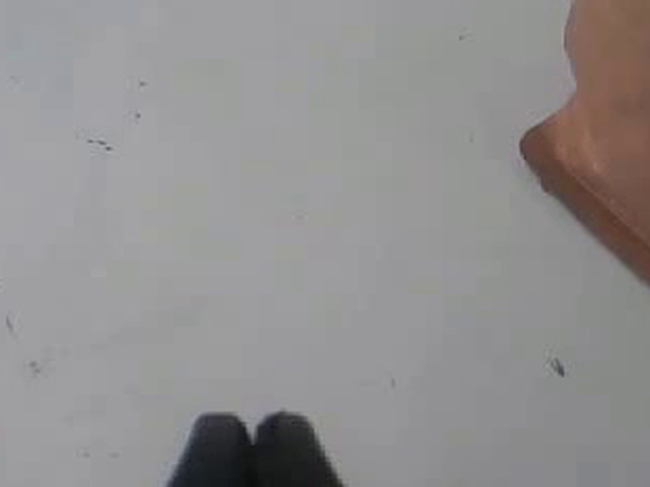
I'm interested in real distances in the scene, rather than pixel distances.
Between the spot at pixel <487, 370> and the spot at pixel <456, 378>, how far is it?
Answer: 9 mm.
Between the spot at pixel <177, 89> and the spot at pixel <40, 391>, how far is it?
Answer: 120 mm.
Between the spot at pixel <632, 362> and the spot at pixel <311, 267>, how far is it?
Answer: 86 mm.
